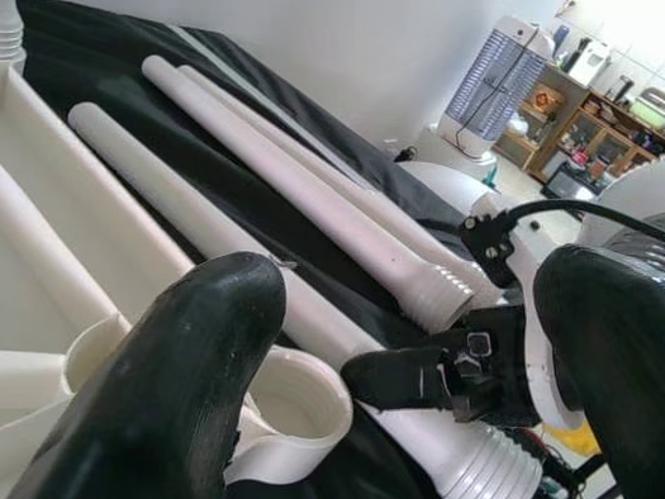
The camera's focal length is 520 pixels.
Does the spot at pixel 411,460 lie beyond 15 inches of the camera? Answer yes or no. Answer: no
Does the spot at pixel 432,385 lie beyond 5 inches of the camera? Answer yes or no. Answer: yes
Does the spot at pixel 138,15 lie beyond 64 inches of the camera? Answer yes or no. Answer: no
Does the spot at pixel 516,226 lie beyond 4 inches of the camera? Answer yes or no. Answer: yes
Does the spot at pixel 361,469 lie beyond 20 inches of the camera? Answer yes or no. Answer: no
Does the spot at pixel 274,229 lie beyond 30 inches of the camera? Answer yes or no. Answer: no
